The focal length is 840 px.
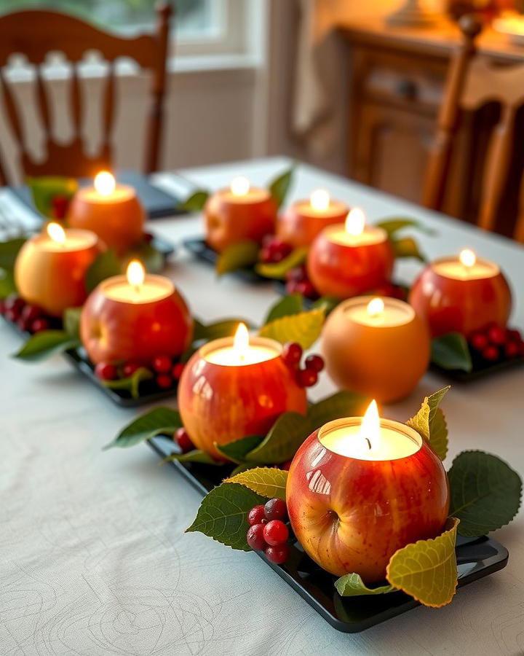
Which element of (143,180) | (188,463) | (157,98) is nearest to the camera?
(188,463)

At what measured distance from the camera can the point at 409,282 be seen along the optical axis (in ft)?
3.26

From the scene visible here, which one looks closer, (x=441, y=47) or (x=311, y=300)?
(x=311, y=300)

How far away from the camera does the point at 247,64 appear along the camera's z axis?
2646 millimetres

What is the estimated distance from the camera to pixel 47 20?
1.56m

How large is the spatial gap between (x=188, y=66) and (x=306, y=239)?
177cm

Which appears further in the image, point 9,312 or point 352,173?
point 352,173

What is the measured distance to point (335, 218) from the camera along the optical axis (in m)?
0.97

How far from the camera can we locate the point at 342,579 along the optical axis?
47 cm

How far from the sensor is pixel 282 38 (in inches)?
100

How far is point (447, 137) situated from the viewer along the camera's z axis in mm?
1450

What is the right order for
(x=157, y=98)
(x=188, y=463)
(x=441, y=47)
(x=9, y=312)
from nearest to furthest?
(x=188, y=463)
(x=9, y=312)
(x=157, y=98)
(x=441, y=47)

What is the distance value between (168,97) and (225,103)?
0.66 ft

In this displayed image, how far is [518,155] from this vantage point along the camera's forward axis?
6.57ft

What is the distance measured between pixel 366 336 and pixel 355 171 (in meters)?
2.04

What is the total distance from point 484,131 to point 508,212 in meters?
0.32

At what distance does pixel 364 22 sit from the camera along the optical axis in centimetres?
249

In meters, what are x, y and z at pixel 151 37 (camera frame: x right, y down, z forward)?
(-0.21, -0.56, 1.64)

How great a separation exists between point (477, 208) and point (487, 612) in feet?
6.45

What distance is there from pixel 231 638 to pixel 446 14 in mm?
2262

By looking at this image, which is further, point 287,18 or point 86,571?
point 287,18

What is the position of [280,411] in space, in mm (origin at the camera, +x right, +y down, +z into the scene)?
(13, 60, 607)

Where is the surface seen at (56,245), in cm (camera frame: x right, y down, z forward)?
(-21, -8, 86)
